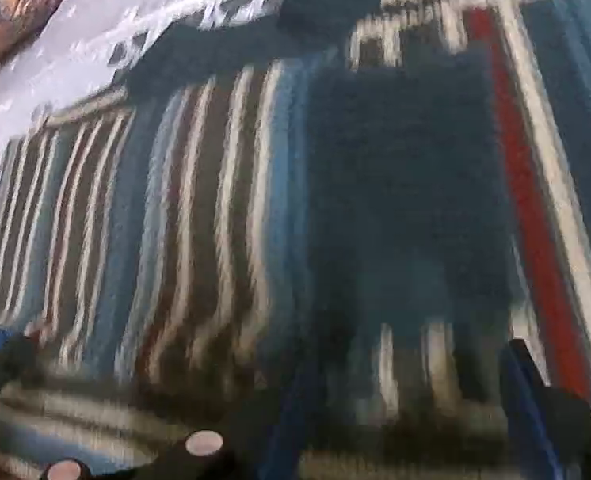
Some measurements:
In terms of distance to the camera, between the spot at pixel (345, 245) and the spot at pixel (66, 40) the larger belongs to the spot at pixel (66, 40).
The z-distance from the camera to the spot at pixel (335, 340) is 0.17 m.
Measured from the camera, the spot at pixel (444, 389) is 0.15 m away.
The spot at pixel (481, 94) is at a depth of 0.15 m.
